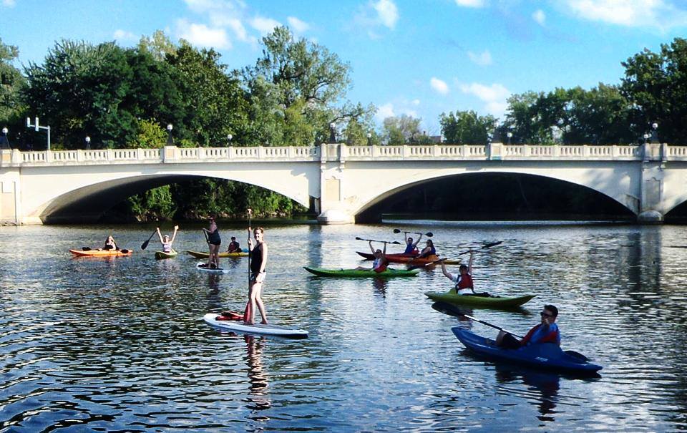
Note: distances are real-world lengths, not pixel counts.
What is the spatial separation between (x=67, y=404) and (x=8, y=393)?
1.36 meters

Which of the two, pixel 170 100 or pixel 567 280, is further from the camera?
pixel 170 100

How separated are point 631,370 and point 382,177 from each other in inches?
1889

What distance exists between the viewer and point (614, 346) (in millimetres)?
16844

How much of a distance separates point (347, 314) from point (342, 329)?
2.13m

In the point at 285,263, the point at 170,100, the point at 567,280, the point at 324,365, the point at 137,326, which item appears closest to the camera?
the point at 324,365

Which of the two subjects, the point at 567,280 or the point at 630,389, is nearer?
the point at 630,389

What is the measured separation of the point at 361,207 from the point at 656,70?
32.8 m

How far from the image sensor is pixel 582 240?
152ft

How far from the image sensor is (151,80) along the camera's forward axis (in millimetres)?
72812

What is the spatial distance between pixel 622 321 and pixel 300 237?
3125 cm

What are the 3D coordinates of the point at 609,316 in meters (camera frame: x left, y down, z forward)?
(-6.21, 2.34, 20.34)

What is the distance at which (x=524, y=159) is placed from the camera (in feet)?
199

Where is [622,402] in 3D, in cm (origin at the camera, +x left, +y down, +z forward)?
(-412, 275, 1288)

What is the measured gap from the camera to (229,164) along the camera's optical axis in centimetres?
6328

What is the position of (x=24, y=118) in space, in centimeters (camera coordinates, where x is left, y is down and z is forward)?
(2824, -869, 7719)

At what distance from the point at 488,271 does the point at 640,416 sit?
1904 cm

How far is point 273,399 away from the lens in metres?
13.1

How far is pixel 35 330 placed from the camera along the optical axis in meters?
18.6

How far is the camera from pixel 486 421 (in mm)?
11930

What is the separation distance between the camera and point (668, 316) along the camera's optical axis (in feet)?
66.5

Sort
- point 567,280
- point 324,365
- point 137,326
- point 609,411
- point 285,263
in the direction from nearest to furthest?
point 609,411, point 324,365, point 137,326, point 567,280, point 285,263

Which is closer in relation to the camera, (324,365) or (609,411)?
(609,411)
